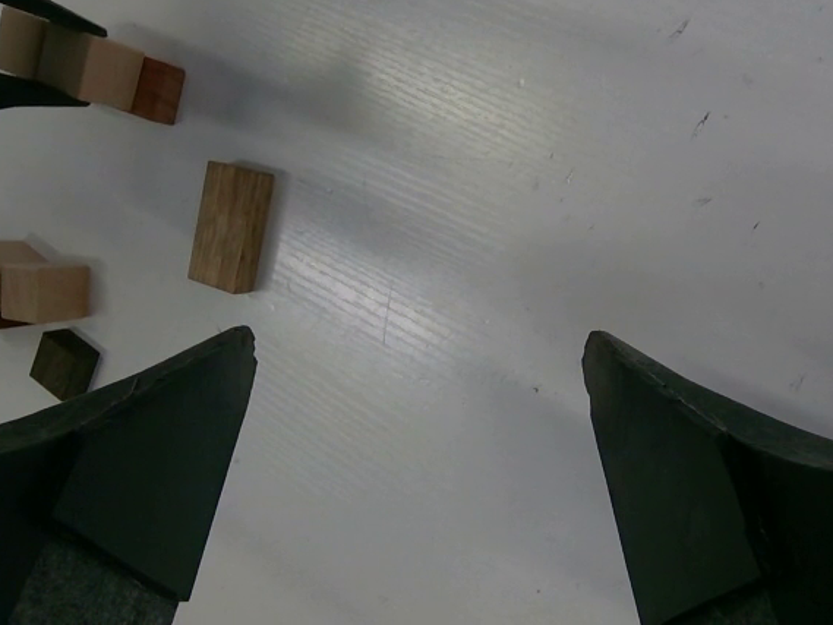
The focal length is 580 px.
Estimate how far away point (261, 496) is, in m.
0.29
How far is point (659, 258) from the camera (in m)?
0.22
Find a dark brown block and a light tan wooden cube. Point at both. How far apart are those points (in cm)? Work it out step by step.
Dark brown block: at (66, 360), depth ≈ 31.4 cm
Light tan wooden cube: at (95, 69), depth ≈ 25.8 cm
Offset in the image plane ≈ 14.9 cm
Depth offset = 31.4 − 25.8 = 5.6 cm
Straight-line distance = √(offset in the image plane² + depth offset²) = √(14.9² + 5.6²) = 15.9 cm
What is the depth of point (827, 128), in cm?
19.9
